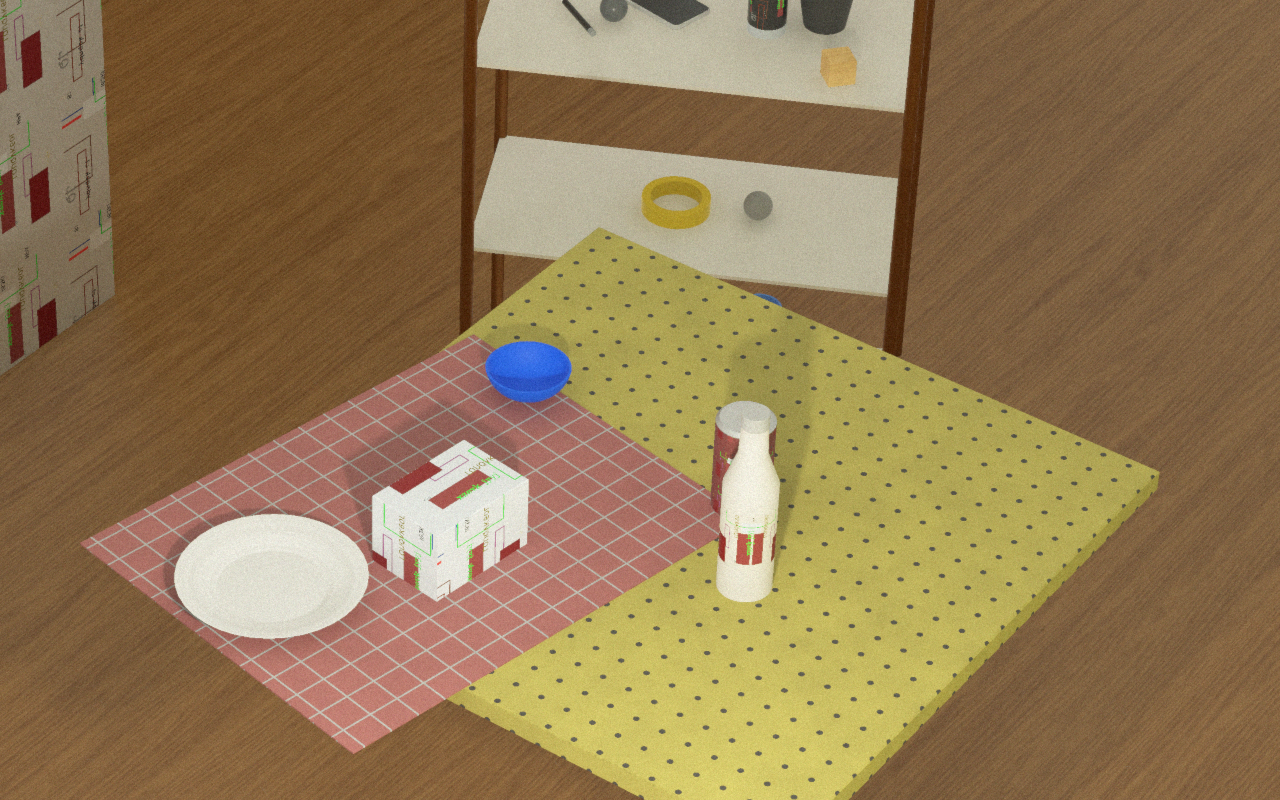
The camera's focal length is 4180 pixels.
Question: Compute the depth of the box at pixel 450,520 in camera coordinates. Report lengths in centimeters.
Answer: 437 centimetres

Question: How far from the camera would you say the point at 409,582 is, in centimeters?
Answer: 442 centimetres

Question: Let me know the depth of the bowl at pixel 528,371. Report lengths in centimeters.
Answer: 472 centimetres

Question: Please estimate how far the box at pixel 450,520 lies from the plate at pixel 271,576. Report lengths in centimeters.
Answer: 21 centimetres

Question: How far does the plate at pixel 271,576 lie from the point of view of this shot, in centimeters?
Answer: 442 centimetres

